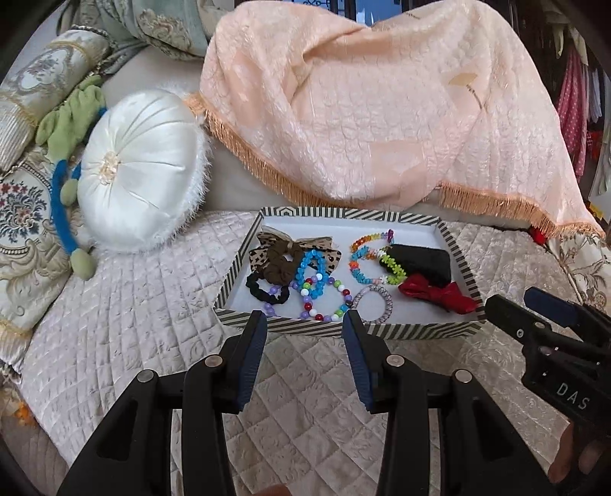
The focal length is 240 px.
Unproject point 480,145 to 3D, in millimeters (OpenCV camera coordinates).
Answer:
(336, -212, 321)

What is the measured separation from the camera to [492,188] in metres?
0.35

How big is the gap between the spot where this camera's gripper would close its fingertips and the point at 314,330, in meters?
0.13

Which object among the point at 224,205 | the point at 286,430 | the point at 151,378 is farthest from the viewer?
the point at 224,205

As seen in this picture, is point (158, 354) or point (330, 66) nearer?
point (158, 354)

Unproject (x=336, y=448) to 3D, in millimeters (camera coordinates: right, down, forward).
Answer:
(28, 176, 161)

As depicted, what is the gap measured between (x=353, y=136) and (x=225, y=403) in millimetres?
435

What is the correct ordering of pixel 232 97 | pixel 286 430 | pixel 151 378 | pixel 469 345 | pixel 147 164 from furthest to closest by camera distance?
pixel 232 97, pixel 147 164, pixel 469 345, pixel 286 430, pixel 151 378

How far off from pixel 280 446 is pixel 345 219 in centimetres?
35.6

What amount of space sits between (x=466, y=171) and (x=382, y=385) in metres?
0.45

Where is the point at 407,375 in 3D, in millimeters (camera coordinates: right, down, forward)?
(35, 41, 68)

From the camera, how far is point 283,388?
213 millimetres

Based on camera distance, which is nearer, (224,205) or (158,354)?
(158,354)

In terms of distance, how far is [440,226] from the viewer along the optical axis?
37.1cm

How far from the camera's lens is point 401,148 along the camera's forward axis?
0.36m

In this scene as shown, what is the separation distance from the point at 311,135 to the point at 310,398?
1.377 ft

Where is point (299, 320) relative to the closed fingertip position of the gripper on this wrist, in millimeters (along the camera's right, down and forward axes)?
(-6, 32, 106)

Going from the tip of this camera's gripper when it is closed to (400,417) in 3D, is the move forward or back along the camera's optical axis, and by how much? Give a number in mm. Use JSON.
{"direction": "back", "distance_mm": 80}

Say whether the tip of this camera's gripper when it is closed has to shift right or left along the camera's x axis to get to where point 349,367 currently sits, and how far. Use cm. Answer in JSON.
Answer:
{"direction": "right", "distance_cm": 4.7}

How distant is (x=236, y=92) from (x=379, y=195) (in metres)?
0.33

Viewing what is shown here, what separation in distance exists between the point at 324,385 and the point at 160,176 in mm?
412

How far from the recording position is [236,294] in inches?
12.06

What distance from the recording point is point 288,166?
412 millimetres

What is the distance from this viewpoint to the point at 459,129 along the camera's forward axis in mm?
315

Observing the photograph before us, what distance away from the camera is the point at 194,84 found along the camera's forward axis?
36.4 cm

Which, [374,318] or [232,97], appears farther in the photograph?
[232,97]

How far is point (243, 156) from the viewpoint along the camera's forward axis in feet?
1.46
